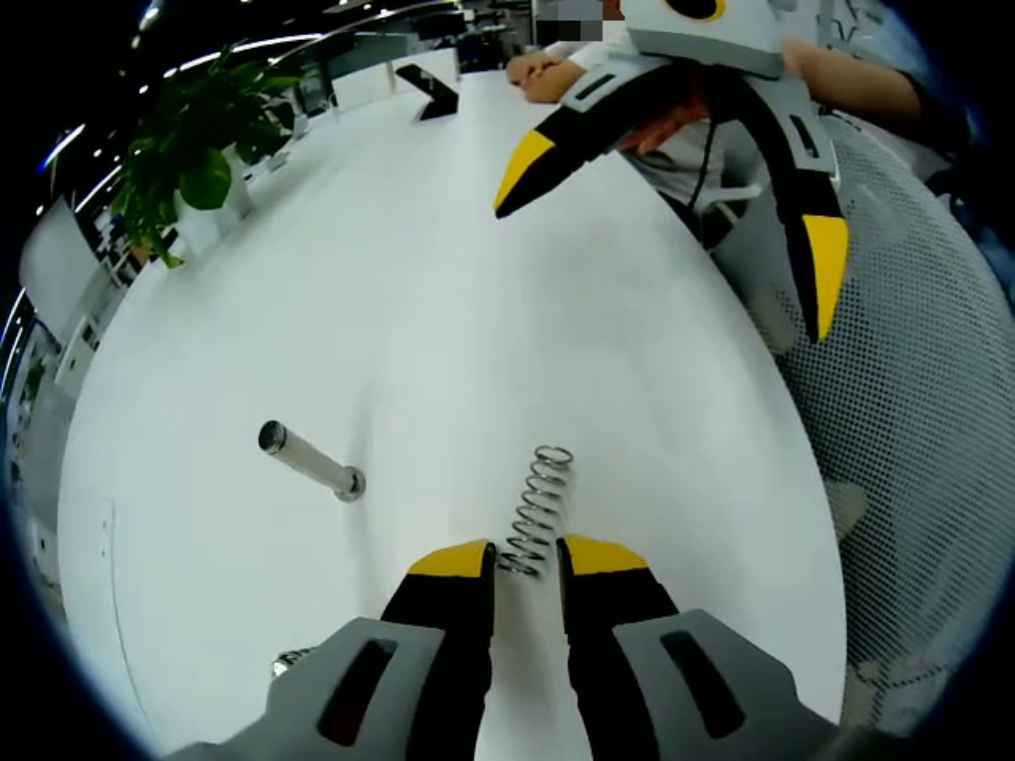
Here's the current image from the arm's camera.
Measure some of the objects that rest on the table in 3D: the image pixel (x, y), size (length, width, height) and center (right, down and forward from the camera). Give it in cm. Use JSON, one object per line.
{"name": "silver metal cylinder", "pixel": [276, 439], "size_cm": [1.5, 1.2, 5.9], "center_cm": [-7.7, 3.4, 11.8]}

